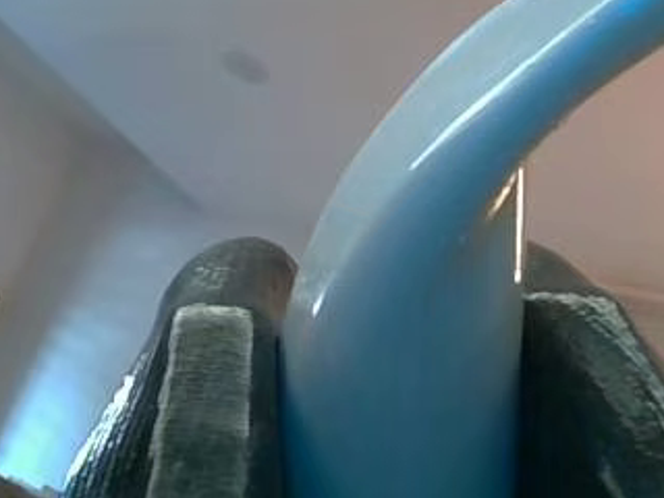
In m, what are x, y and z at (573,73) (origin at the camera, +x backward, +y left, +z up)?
(-0.065, -0.018, 0.013)

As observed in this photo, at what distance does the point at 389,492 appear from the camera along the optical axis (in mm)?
67

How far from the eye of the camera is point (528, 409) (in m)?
0.069

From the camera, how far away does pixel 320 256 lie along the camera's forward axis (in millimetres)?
65

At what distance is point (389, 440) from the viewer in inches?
2.58

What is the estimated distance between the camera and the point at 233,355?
0.211 feet

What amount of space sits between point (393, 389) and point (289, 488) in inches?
0.47

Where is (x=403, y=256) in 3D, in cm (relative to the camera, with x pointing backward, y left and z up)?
(-6.2, -0.5, -0.1)

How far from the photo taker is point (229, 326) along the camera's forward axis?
67mm

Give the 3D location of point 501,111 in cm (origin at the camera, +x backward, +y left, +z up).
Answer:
(-6.4, -1.2, 1.0)

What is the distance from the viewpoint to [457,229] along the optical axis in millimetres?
62

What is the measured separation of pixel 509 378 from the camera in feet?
0.225

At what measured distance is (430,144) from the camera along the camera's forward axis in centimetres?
6.5
